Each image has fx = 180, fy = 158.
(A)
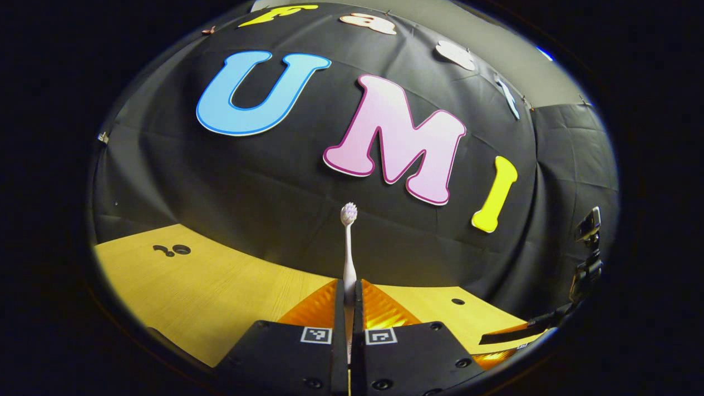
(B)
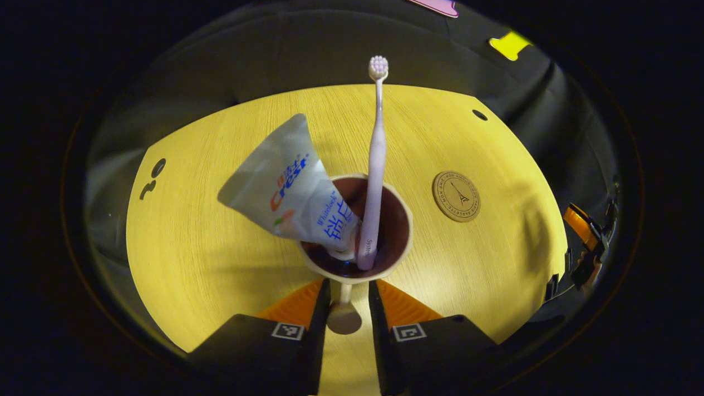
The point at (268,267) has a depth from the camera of 175 mm.
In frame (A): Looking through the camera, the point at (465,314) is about 333 mm away.
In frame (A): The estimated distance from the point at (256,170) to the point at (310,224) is 194 mm.
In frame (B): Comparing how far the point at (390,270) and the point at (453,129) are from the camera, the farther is the point at (453,129).
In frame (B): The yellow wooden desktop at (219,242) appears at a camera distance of 176 mm.
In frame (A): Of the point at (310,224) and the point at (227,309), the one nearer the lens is the point at (227,309).
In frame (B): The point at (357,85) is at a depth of 353 mm.
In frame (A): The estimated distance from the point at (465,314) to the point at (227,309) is 594 mm.
